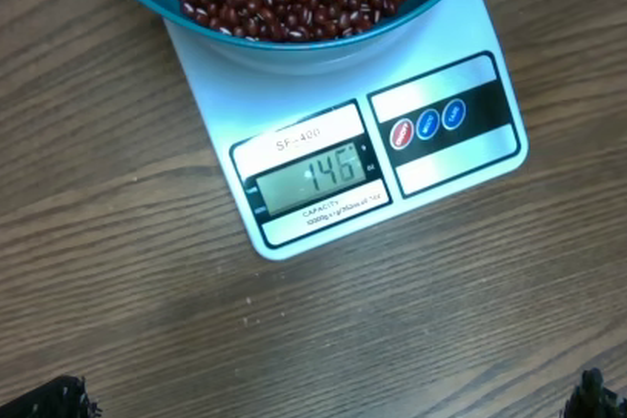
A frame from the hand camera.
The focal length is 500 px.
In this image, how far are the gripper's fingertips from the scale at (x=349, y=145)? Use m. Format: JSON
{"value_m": 0.173}
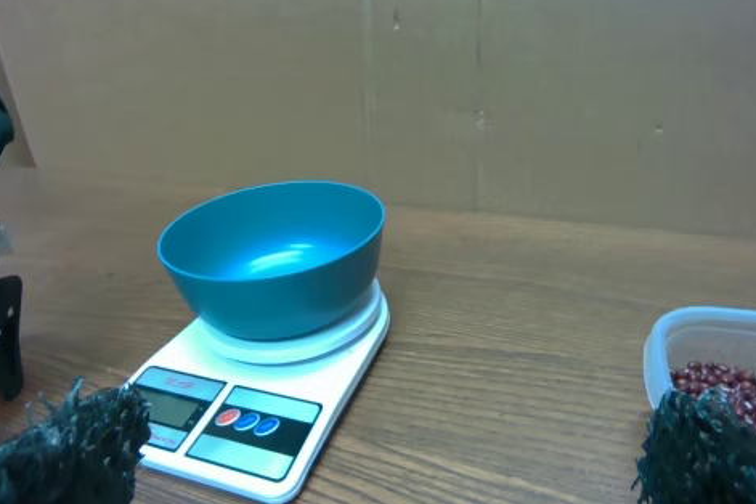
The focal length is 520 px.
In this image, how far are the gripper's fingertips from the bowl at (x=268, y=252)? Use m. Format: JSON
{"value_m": 0.386}
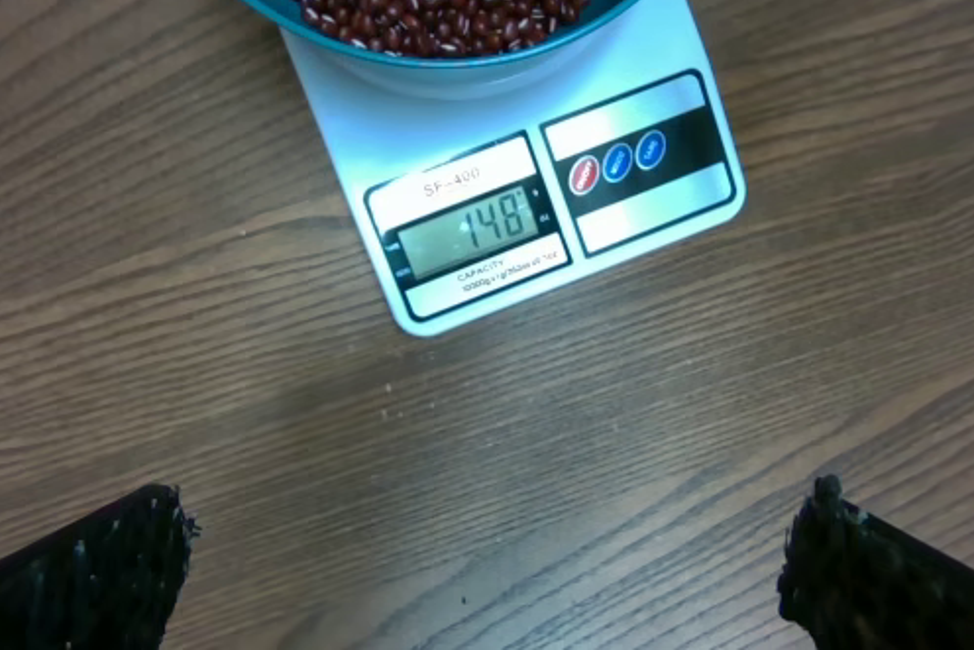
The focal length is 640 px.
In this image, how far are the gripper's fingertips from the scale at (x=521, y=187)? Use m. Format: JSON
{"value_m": 0.174}
